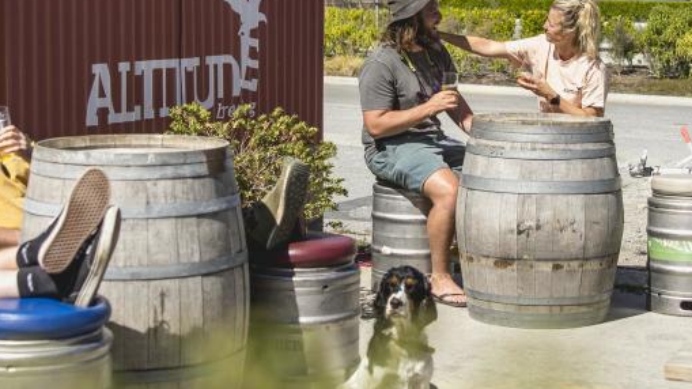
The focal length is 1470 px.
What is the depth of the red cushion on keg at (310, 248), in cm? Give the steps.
Opposite edges: (252, 252), (356, 252)
Actual size: about 38.9 cm
Size in the image = 356 - 252 = 104 px
Distance from the camera = focal length * actual size / size in the image = 1470 * 38.9 / 104 = 549.8 cm
